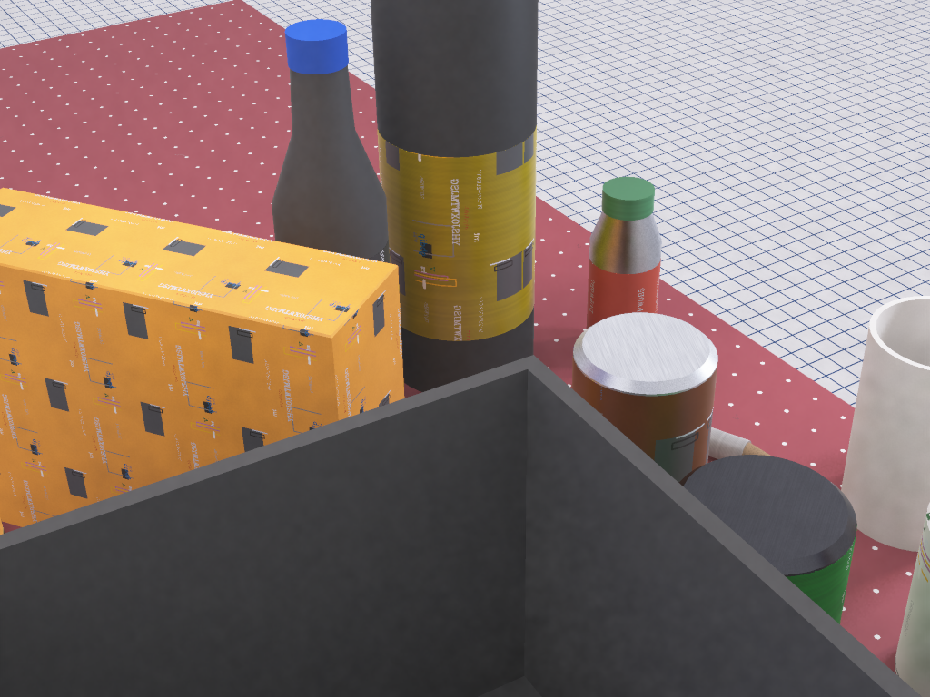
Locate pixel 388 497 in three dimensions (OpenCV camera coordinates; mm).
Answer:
(-29, 57, 526)

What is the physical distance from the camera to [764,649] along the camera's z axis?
1.446 feet

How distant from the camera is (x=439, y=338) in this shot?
2.588ft

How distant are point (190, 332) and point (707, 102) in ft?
9.742

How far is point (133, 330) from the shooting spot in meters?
0.609

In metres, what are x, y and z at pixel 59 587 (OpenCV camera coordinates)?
(-0.137, 0.081, 0.468)

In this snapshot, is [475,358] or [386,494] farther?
[475,358]

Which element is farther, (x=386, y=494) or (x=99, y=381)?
(x=99, y=381)

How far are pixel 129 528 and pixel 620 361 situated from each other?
0.244 meters

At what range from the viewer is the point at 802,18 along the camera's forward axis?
389.6cm

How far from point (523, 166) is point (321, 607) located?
305 mm

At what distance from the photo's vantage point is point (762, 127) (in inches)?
129.18

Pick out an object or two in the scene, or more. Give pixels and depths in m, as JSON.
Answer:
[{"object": "box", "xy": [171, 348], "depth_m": 0.605}]

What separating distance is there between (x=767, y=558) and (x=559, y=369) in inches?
12.56

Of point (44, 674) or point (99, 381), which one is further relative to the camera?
point (99, 381)

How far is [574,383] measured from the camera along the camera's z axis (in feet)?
2.085

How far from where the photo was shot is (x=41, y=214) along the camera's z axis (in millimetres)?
660

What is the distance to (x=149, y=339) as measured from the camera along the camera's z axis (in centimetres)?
60.8
